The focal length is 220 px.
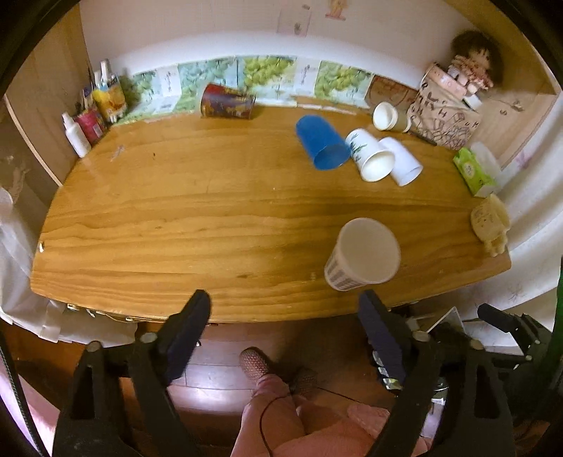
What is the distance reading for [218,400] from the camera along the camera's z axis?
2.382 feet

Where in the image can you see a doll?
(473, 63)

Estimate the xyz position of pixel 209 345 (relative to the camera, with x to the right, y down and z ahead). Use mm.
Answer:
(-322, 491, 833)

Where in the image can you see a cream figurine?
(491, 225)

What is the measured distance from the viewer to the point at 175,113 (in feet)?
1.350

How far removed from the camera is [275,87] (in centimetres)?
48.6

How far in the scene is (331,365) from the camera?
0.850m

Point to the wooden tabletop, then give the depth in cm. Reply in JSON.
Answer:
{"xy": [176, 211], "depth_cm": 29.6}

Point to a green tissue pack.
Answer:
[475,172]

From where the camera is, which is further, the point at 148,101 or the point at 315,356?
the point at 315,356

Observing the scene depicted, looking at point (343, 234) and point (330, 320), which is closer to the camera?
point (343, 234)

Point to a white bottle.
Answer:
[76,134]

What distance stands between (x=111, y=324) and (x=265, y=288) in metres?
0.820

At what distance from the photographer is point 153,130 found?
1.242ft

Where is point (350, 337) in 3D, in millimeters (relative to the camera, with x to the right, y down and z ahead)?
(324, 492, 914)

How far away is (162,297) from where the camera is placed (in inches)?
9.42

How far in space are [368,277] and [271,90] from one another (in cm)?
52.4

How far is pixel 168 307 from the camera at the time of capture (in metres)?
0.235

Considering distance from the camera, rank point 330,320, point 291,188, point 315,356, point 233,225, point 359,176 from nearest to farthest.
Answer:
1. point 233,225
2. point 291,188
3. point 359,176
4. point 315,356
5. point 330,320

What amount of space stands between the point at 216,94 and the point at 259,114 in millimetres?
110

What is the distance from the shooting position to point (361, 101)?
51.3 centimetres

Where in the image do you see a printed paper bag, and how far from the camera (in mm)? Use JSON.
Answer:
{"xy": [445, 120], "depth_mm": 403}

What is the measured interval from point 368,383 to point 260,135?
3.691 ft
